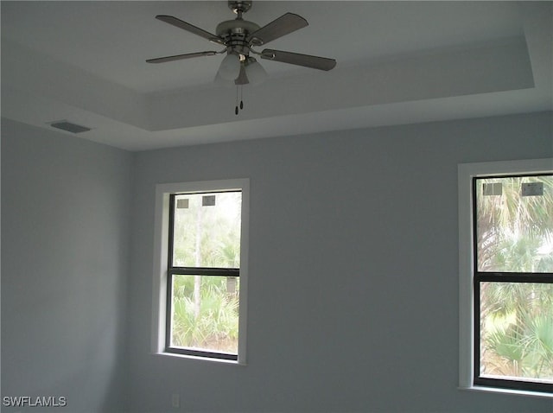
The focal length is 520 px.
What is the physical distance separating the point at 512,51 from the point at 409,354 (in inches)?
85.9

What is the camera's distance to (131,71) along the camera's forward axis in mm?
3699

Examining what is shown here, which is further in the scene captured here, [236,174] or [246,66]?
[236,174]

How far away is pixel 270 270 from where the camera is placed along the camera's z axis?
4.36 meters

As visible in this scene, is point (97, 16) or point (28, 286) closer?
point (97, 16)

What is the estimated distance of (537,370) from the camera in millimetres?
3537

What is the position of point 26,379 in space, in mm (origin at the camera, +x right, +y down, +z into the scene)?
(-1899, 1315, 3939)

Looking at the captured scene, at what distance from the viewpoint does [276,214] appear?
438 centimetres

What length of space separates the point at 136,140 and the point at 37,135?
2.71 feet

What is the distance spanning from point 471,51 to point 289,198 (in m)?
1.79

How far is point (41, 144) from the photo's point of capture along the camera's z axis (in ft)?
13.5

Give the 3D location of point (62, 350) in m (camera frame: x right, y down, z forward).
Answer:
(-1.76, 1.18, 4.27)

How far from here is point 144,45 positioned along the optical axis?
10.6 ft

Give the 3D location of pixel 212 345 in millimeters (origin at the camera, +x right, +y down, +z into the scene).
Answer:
(-582, 1255, 4695)

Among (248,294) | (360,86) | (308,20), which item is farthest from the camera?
(248,294)

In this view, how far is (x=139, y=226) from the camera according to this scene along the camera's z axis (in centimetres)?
503

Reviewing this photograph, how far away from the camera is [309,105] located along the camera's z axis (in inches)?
147

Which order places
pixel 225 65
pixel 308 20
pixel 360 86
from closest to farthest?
1. pixel 225 65
2. pixel 308 20
3. pixel 360 86

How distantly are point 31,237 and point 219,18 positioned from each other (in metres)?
2.33

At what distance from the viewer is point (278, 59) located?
2600mm

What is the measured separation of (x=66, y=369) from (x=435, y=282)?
120 inches

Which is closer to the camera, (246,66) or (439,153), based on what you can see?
(246,66)

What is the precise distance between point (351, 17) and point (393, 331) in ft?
7.42
